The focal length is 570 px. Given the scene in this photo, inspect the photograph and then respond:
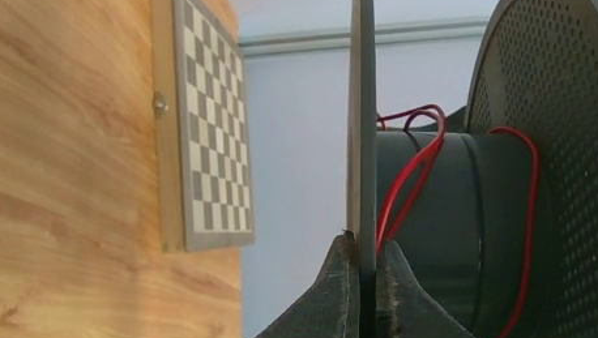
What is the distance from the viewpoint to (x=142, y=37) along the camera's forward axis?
0.568 metres

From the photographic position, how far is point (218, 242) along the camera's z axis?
663 mm

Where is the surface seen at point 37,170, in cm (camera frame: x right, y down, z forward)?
(-16.4, 0.1, 38.2)

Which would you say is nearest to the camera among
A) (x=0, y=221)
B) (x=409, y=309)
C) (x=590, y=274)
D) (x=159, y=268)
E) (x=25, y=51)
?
(x=409, y=309)

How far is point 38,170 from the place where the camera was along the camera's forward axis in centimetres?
38.2

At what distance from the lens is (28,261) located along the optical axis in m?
0.363

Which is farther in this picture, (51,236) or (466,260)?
(51,236)

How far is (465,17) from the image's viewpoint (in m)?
0.955

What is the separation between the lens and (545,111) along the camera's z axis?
0.589 feet

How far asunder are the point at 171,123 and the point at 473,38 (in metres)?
0.612

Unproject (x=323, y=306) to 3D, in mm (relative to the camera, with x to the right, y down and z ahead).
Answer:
(4, 24, 97)

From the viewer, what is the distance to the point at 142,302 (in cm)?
51.1

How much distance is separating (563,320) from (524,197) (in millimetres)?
48

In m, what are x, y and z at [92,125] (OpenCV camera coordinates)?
(-0.156, -0.033, 0.456)

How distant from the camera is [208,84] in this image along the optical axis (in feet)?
2.237

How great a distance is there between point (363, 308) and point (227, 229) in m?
0.617

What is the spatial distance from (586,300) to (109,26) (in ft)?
1.484

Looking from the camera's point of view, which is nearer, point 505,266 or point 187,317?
point 505,266

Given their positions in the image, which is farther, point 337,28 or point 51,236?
point 337,28

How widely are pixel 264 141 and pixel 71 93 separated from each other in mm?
556

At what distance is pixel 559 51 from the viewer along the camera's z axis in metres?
0.169

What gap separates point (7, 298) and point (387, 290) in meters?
0.302

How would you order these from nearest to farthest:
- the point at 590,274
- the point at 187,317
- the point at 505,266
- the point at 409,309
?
the point at 409,309, the point at 590,274, the point at 505,266, the point at 187,317
